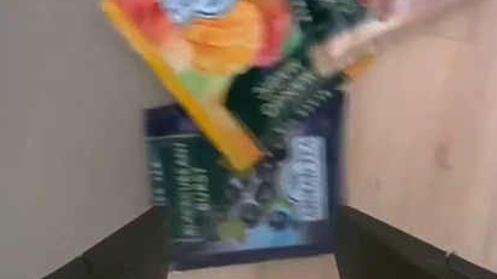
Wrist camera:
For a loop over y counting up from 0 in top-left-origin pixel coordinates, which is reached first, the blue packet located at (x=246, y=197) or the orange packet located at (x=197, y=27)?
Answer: the orange packet
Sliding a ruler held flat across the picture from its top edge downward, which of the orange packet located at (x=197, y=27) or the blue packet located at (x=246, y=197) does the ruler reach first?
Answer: the orange packet
